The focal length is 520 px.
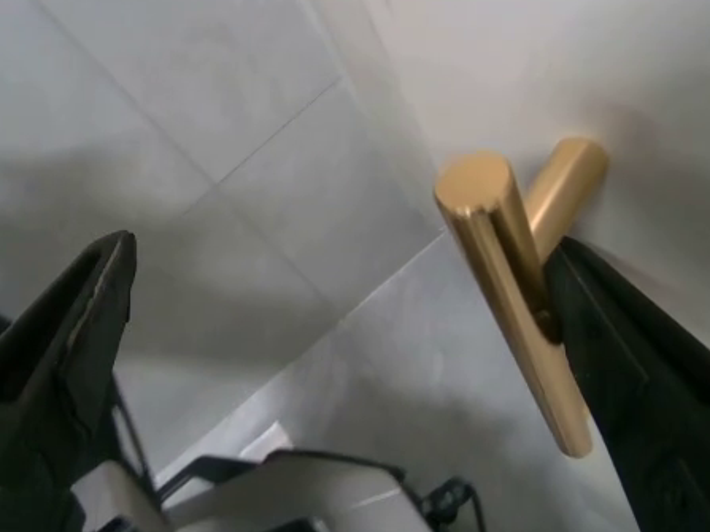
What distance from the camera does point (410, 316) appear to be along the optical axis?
88.0 cm

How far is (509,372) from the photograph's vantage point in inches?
30.85

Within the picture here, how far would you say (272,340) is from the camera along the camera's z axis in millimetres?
845

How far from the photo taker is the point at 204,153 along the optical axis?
0.586 m

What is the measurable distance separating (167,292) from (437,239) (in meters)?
0.438

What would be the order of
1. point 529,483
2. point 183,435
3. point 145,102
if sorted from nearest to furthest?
point 145,102 → point 529,483 → point 183,435

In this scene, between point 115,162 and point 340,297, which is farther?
point 340,297

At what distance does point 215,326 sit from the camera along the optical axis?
766 mm

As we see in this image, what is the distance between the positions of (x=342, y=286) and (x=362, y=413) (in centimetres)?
20.7

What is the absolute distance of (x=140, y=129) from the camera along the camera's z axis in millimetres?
537

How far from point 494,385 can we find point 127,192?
0.564m

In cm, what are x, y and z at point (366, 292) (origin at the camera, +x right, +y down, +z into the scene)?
(1.5, 4.5, 86.8)

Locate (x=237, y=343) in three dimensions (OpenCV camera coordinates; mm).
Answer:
(-191, 126, 814)

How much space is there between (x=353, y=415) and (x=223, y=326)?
258mm

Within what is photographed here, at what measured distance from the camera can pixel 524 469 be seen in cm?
69.8

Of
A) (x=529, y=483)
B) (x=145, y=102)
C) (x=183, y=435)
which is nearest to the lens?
(x=145, y=102)

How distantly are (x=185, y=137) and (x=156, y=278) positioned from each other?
205 mm

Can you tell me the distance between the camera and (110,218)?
0.584 metres

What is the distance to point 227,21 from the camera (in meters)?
0.510

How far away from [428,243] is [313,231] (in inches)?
8.51

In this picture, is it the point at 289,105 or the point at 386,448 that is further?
the point at 386,448

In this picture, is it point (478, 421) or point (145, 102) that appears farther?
point (478, 421)

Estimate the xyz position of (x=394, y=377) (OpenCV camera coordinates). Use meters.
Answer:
(0.060, 0.179, 0.842)
